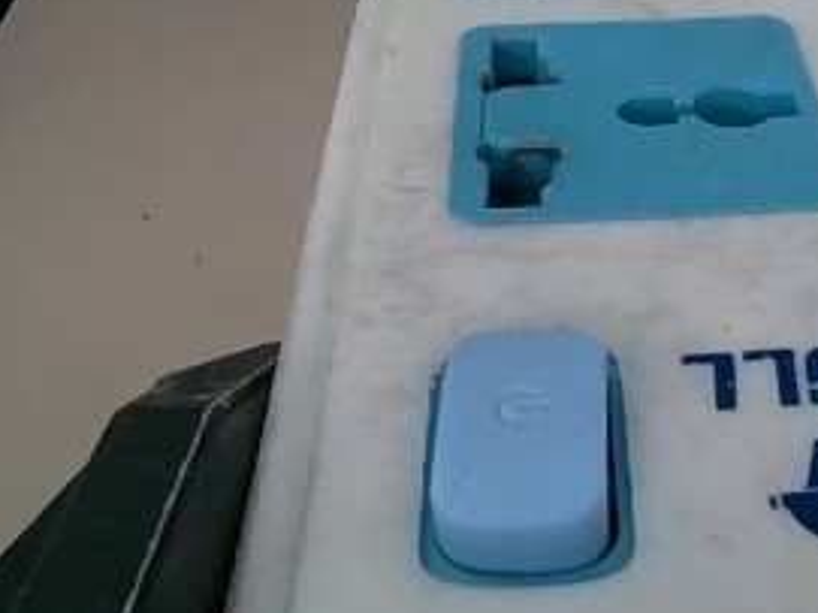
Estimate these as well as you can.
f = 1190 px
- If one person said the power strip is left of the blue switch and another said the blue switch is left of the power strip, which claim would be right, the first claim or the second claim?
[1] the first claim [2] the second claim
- 2
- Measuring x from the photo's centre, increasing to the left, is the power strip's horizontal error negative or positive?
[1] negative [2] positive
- 1
